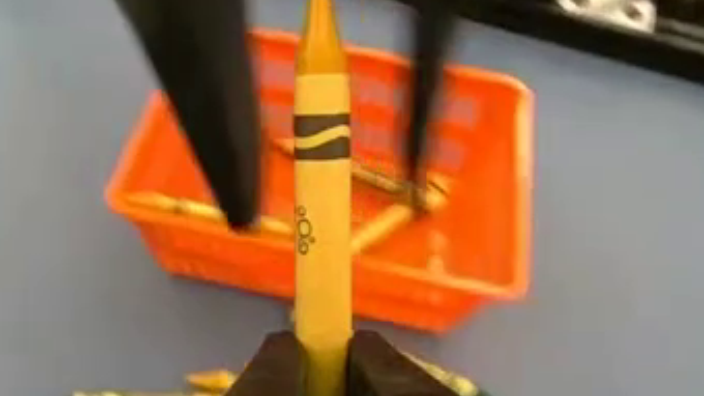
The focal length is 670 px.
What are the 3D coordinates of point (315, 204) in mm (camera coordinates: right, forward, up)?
(-6, 99, -1)

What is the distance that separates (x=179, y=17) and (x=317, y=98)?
29 millimetres

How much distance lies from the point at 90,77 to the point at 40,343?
160mm

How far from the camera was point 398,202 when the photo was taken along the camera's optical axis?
0.321 metres

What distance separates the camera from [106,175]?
31.7 cm

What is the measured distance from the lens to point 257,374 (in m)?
0.086

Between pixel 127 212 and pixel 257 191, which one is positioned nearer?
pixel 257 191

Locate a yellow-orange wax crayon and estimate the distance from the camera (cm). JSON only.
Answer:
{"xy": [317, 202], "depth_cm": 9.9}

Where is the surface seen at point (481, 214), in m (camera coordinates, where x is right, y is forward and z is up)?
(0.053, 0.294, -0.007)

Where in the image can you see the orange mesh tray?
(468, 121)

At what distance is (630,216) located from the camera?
0.349 metres

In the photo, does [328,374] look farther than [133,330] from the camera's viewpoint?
No

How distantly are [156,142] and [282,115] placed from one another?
0.259 ft

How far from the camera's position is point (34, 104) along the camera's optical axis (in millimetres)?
339

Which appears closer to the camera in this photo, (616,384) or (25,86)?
(616,384)

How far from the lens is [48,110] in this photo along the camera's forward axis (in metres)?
0.338

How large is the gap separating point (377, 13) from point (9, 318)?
0.277 m

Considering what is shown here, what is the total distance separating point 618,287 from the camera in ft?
1.050

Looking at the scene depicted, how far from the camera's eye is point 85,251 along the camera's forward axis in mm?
288
